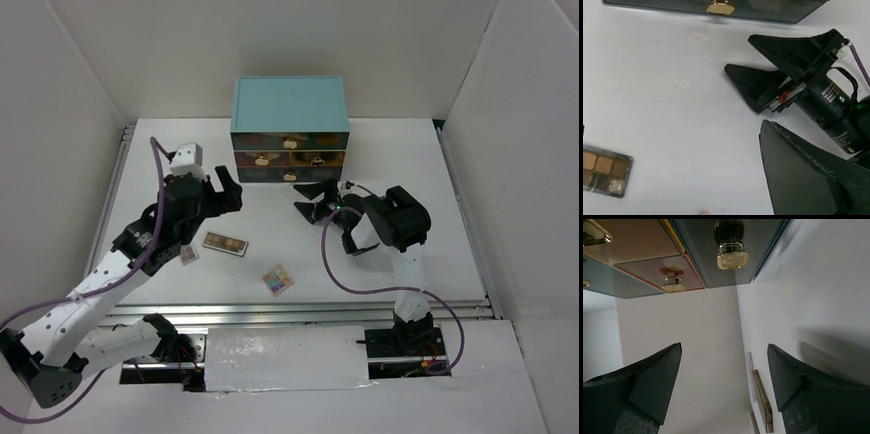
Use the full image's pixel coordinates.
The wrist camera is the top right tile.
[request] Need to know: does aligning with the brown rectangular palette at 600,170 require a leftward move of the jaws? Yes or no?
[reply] yes
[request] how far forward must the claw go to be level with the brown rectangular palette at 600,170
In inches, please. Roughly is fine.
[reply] 4 inches more.
